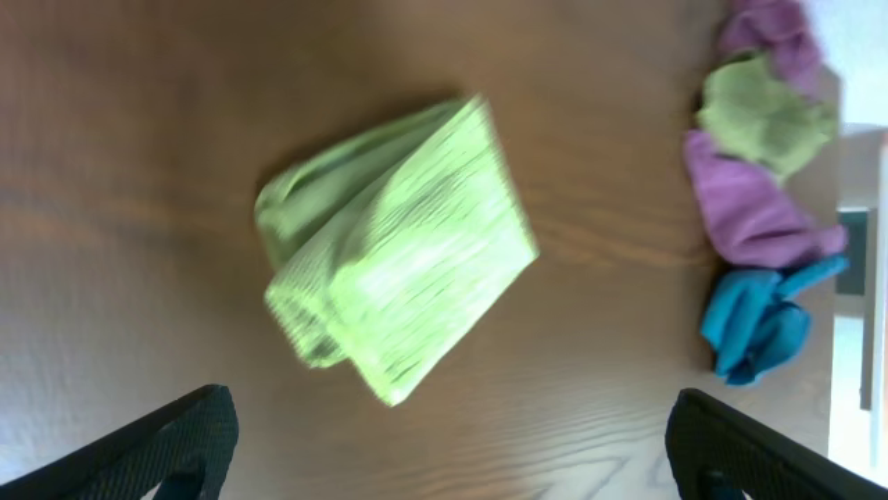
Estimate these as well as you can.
how much left or right till im lined up with the light green cloth near (390, 220)
Answer in centimetres. Positive means right.
-2.8
How far is the light green cloth near (390, 220) in front of your fingers, counting only the direction they point, in centimetres?
13.7
